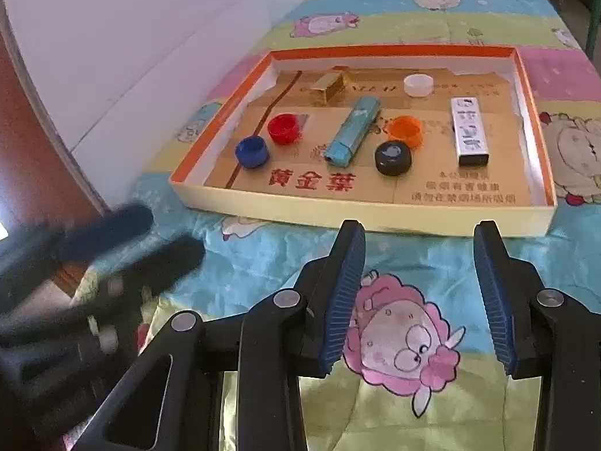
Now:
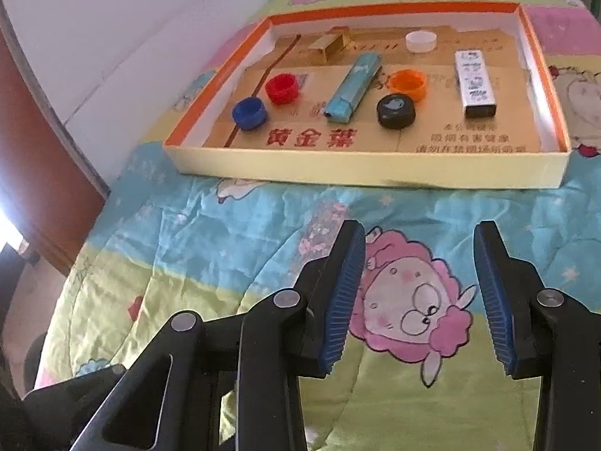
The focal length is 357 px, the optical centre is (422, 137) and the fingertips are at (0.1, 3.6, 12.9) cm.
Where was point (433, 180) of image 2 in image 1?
[426, 227]
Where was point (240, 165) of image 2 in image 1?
[243, 204]
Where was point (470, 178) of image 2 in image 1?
[461, 226]
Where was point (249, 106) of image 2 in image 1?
[251, 144]
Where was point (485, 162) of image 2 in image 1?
[476, 211]
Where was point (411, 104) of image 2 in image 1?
[407, 151]
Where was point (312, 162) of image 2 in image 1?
[312, 205]
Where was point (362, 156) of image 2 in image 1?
[360, 202]
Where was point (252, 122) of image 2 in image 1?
[254, 160]
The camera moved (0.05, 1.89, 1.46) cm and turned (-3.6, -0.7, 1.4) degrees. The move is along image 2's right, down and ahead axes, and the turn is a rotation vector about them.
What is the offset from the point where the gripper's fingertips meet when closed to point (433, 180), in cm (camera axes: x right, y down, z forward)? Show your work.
Match in image 1: (426, 227)
Lens distortion: too large to triangulate
Depth by eye ≈ 22.1 cm
Right of the camera = (x − centre x) × depth ÷ focal length = (433 − 422) × 22.1 ÷ 357 = 0.7 cm
Down from the camera = (y − centre y) × depth ÷ focal length = (180 − 137) × 22.1 ÷ 357 = 2.7 cm
From the fingertips = (right, down, depth) − fingertips = (0.7, 2.7, 22.1) − (0.1, 3.6, 12.9) = (0.6, -0.9, 9.2) cm
If I closed now, would that point be between the fingertips? no
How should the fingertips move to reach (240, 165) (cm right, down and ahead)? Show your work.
Match in image 1: (243, 204)
Lens distortion: too large to triangulate
Depth by eye ≈ 23.0 cm
Right of the camera ≈ -12.9 cm
Down from the camera ≈ 2.0 cm
From the fingertips = (right, down, depth) − fingertips = (-12.9, 2.0, 23.0) − (0.1, 3.6, 12.9) = (-13.0, -1.6, 10.1) cm
If I closed now, would that point be between the fingertips? no
